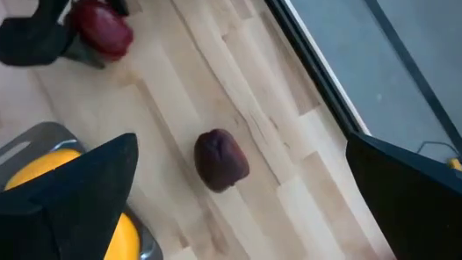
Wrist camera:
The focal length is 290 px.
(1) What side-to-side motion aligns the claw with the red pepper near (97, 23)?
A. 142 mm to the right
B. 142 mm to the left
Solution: B.
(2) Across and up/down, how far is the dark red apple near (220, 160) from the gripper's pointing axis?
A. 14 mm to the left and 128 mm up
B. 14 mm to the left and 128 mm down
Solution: B.
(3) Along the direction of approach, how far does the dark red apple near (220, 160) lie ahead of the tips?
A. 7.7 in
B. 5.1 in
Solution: A.
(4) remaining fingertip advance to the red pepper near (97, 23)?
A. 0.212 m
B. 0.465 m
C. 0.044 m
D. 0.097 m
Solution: A.
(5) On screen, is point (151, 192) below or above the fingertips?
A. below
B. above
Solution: A.
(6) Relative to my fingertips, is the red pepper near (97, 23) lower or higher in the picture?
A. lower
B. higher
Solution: B.
